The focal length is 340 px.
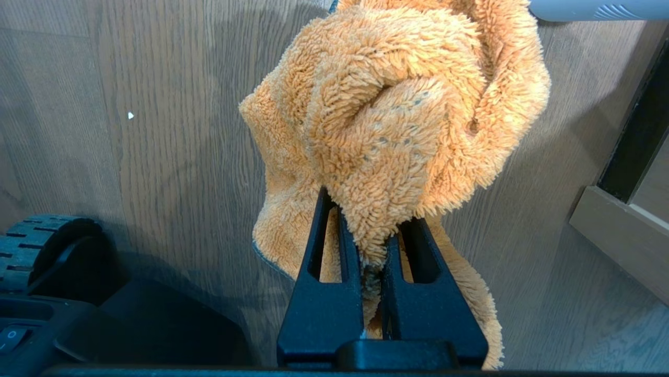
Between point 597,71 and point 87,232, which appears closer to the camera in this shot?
point 597,71

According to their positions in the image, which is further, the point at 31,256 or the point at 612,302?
the point at 612,302

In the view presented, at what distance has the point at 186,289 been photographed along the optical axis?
51.4cm

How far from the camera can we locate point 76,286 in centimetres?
41.9

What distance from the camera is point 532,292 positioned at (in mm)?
483

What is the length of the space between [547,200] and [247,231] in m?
0.389

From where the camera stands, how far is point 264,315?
0.529 m

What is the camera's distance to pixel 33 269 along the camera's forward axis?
356 mm

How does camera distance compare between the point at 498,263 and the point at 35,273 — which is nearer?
the point at 35,273

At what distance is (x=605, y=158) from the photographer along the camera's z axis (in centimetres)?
38.8

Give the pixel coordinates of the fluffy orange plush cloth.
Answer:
[398,121]

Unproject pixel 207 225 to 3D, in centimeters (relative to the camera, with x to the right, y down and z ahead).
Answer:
(-17.6, 4.7, 46.3)

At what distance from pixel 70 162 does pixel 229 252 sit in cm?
23.2

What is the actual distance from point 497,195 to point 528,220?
0.060m

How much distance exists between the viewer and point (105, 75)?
38.1 centimetres

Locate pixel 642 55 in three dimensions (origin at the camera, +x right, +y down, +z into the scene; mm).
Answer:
(314, -139, 343)

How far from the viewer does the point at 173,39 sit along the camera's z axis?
36.2cm

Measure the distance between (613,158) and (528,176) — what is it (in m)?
0.092
